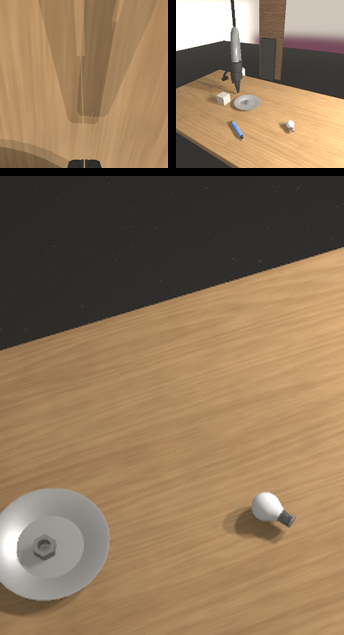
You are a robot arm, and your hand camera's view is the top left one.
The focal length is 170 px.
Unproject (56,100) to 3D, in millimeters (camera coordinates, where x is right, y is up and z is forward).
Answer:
(-15, -9, 96)

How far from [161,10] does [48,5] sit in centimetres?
4.8

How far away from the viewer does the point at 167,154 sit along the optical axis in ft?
0.373

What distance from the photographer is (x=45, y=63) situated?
0.282 feet

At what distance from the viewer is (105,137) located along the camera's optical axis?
0.108m

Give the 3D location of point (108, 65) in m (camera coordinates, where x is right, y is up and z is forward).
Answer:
(0.012, 0.009, 0.086)

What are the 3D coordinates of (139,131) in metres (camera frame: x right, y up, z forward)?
(0.034, -0.029, 0.105)

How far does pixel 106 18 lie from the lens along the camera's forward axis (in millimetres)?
75

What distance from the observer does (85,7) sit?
0.074 meters

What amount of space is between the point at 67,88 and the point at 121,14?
0.045 metres

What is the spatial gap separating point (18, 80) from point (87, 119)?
45 millimetres

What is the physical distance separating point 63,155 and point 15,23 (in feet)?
0.289

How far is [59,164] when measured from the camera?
0.399ft

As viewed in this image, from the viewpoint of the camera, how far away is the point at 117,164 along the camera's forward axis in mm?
120

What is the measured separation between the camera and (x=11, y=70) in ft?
0.290

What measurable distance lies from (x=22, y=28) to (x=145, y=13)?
5.5 centimetres

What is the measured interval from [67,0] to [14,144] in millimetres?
95

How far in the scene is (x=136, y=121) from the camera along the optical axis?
102 mm
